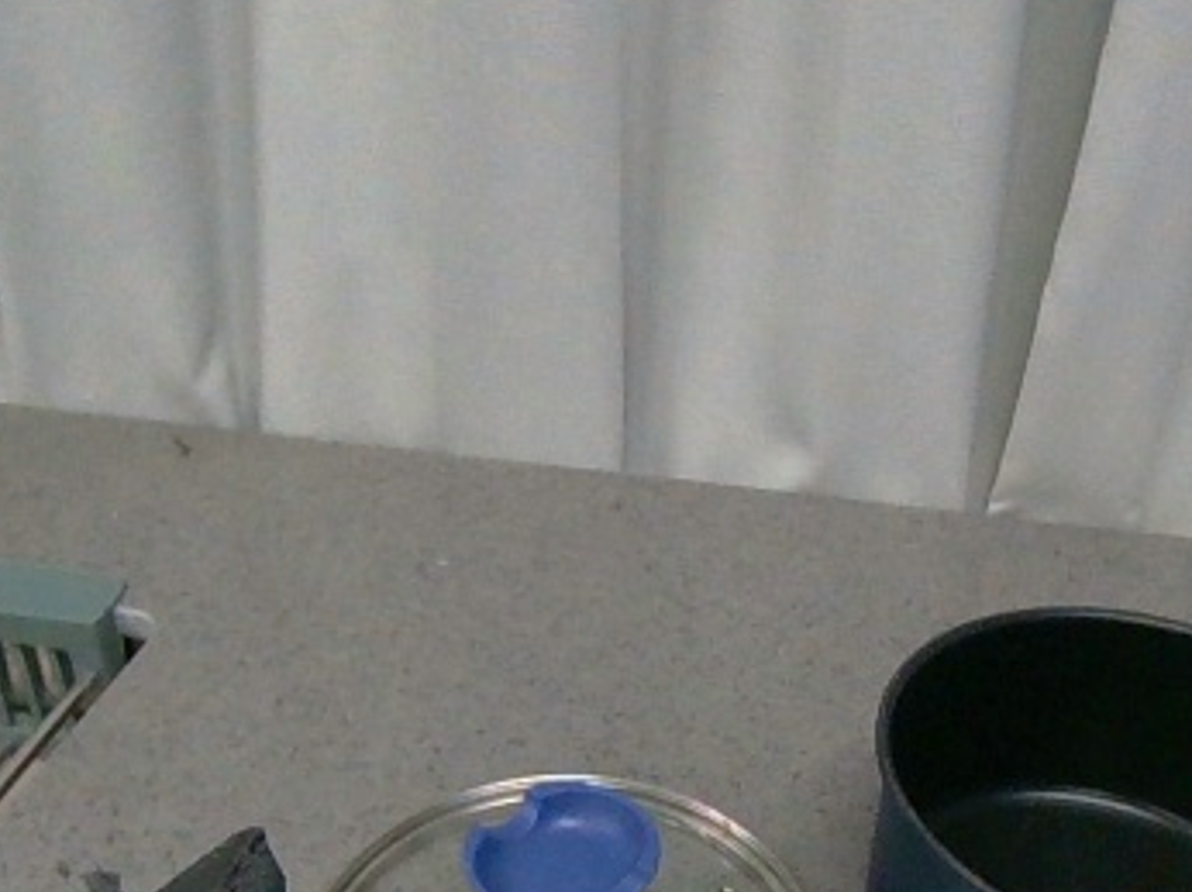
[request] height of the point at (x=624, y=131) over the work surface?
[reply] approximately 180 millimetres
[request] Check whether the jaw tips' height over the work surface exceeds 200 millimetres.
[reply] yes
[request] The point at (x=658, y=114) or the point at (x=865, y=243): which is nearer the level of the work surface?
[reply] the point at (x=865, y=243)
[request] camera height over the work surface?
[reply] approximately 348 millimetres
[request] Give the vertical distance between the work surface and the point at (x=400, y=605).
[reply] approximately 0 millimetres
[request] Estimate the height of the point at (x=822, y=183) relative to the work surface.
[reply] approximately 166 millimetres
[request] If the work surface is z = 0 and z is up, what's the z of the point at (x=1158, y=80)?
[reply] approximately 229 millimetres
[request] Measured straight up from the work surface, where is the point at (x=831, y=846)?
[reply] approximately 0 millimetres
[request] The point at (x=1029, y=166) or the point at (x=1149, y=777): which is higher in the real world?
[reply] the point at (x=1029, y=166)
